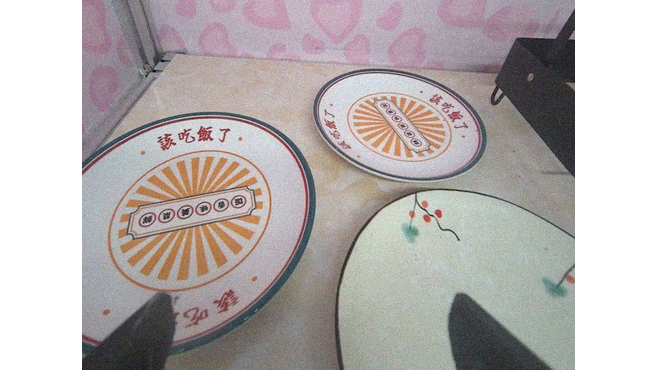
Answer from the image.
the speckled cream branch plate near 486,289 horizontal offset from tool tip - right by 125 mm
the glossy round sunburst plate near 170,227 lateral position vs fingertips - left by 104 mm
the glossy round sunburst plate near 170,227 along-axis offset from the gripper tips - 113 mm
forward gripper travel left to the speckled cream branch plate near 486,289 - 72 mm
